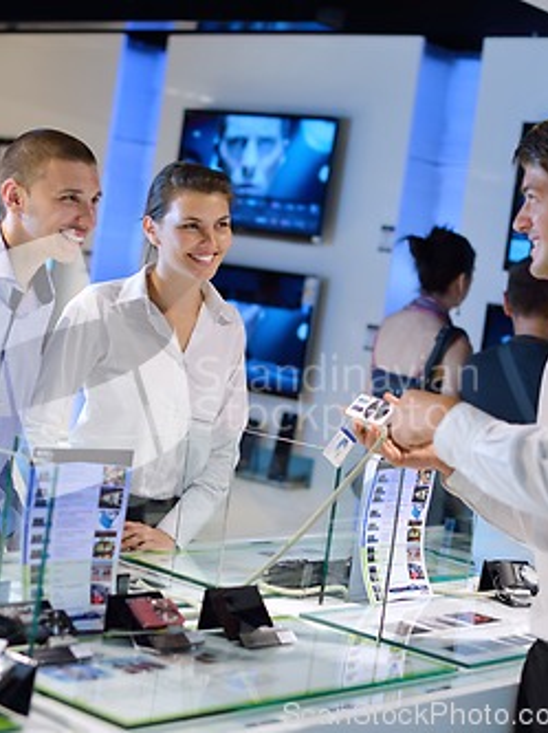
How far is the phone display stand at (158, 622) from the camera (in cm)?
220.9
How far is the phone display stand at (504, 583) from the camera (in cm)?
304.5
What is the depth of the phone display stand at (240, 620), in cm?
233.4
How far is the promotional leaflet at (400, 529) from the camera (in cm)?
266.6
